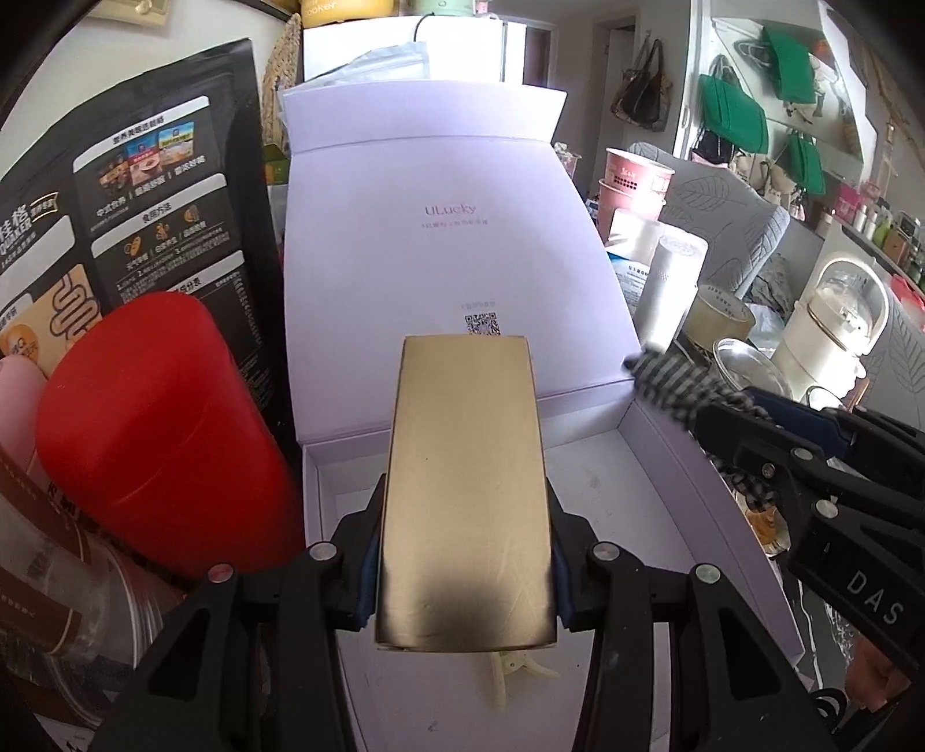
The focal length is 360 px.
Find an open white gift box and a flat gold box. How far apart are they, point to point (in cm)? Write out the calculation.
Open white gift box: pixel (665, 457), depth ≈ 20.6 cm
Flat gold box: pixel (466, 492), depth ≈ 9.0 cm
Offset in the image plane ≈ 13.7 cm
Depth offset = 20.6 - 9.0 = 11.6 cm
Distance = √(offset in the image plane² + depth offset²) = √(13.7² + 11.6²) = 18.0 cm
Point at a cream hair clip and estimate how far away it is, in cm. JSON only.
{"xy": [499, 682], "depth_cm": 12.6}
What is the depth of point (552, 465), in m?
0.232
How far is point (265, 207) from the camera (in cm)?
16.5
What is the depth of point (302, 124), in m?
0.188
